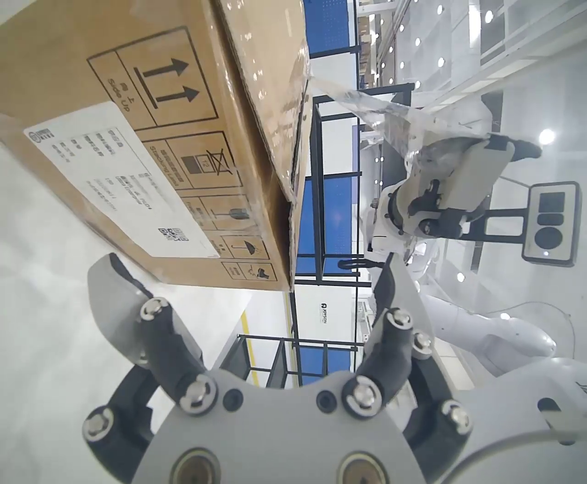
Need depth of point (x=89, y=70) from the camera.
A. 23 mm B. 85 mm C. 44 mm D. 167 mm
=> B.
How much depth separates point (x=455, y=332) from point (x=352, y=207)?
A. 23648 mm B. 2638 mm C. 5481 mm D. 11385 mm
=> B.
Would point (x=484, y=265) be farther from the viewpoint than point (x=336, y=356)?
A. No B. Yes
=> B.
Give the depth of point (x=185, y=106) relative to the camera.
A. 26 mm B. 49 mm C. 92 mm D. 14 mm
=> C.
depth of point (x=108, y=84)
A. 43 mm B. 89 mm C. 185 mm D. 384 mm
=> B.
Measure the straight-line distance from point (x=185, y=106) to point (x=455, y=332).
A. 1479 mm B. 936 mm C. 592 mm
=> C.
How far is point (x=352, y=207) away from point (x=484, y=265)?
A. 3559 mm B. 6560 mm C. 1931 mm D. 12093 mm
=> A.
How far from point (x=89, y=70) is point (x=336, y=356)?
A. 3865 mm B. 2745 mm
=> A.
